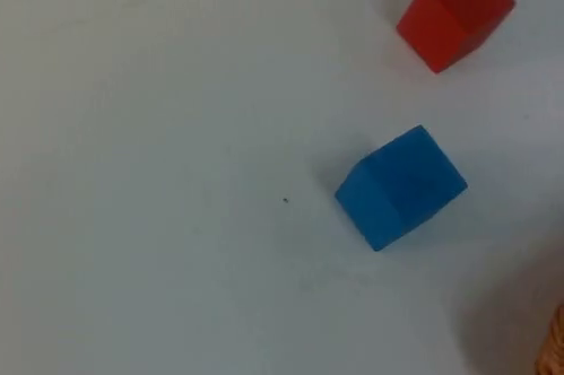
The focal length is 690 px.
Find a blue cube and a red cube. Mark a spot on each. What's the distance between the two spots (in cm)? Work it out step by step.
Blue cube: at (400, 186), depth ≈ 41.8 cm
Red cube: at (451, 27), depth ≈ 48.1 cm
Offset in the image plane ≈ 12.9 cm
Depth offset = 48.1 − 41.8 = 6.3 cm
Straight-line distance = √(offset in the image plane² + depth offset²) = √(12.9² + 6.3²) = 14.4 cm
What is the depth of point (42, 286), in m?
0.423
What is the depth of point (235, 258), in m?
0.446
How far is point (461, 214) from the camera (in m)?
0.478
